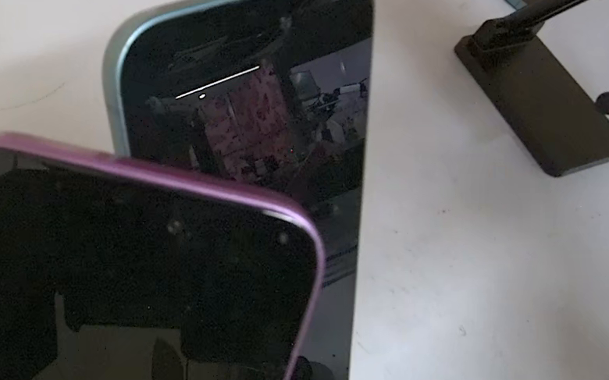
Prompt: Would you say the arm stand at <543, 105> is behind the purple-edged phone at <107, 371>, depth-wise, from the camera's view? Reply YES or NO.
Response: YES

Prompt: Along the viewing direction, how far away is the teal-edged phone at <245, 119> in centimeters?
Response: ~12.3 centimetres

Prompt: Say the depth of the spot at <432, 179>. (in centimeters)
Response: ~35.4 centimetres

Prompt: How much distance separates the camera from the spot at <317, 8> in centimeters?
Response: ~12.6 centimetres

